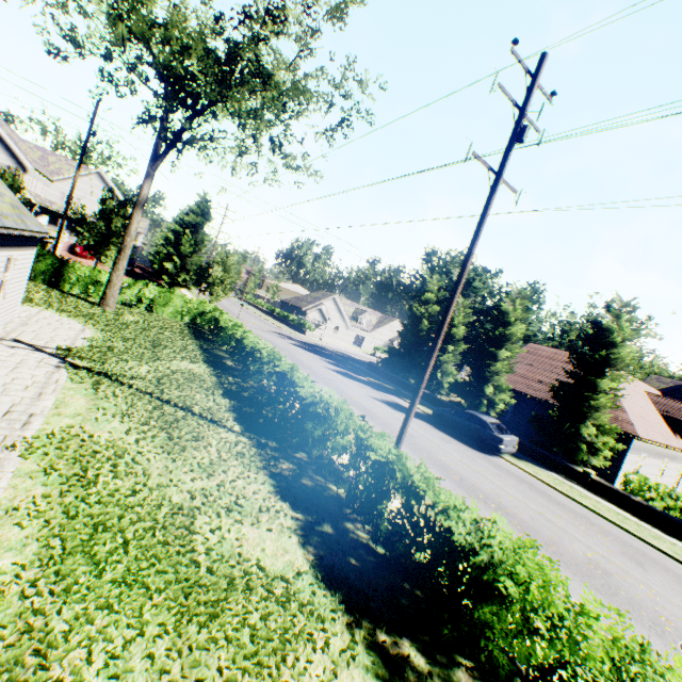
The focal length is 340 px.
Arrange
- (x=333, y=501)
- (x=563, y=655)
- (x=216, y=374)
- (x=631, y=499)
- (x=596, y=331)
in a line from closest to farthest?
(x=563, y=655), (x=333, y=501), (x=216, y=374), (x=631, y=499), (x=596, y=331)

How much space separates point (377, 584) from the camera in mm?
5930

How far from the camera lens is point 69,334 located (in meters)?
13.3

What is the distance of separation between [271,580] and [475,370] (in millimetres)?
22416

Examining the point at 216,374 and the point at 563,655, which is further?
the point at 216,374

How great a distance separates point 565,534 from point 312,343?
108 ft

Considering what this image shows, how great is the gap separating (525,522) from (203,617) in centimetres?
1026

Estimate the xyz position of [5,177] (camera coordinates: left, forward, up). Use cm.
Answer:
(2694, 2741, 1315)

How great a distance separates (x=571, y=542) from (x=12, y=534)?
13.4 meters

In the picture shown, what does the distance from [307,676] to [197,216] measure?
42122 millimetres

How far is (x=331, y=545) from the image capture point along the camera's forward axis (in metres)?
6.52

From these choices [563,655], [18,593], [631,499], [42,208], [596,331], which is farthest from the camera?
[42,208]

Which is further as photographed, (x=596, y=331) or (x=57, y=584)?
(x=596, y=331)

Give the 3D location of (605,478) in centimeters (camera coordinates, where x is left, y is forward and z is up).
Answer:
(-1576, 2030, -821)

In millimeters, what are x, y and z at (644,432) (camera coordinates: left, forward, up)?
(-18434, 20734, -5540)

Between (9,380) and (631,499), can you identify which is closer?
(9,380)

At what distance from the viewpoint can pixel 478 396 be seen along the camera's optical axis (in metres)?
25.4

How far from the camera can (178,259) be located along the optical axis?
3831cm

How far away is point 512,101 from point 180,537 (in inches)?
464

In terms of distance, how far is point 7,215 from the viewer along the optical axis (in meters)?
9.41

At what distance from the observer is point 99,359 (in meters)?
11.6

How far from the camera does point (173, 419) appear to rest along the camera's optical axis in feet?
30.3

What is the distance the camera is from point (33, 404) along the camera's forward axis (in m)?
7.65
